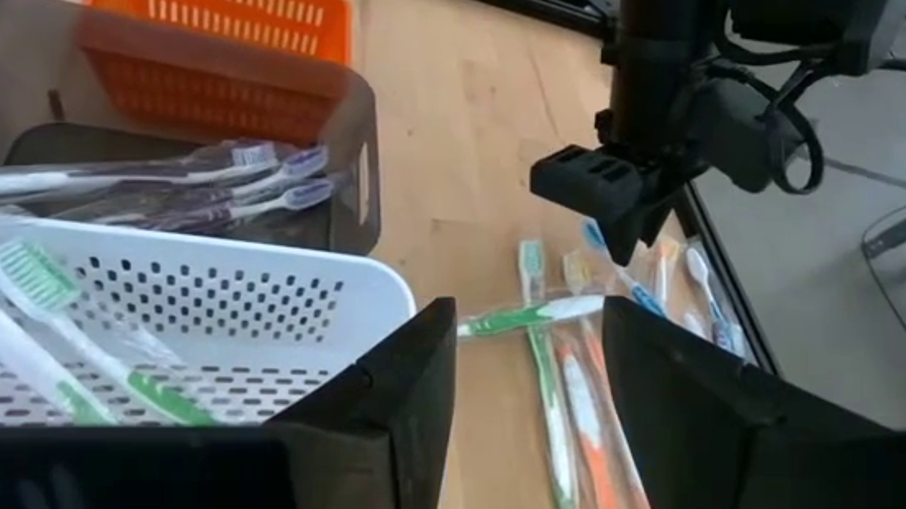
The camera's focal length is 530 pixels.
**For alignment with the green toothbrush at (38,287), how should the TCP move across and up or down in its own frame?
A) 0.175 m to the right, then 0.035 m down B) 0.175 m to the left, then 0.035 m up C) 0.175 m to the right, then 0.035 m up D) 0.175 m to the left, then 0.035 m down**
D)

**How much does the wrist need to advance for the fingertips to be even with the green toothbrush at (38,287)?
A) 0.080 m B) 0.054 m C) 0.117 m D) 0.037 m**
A)

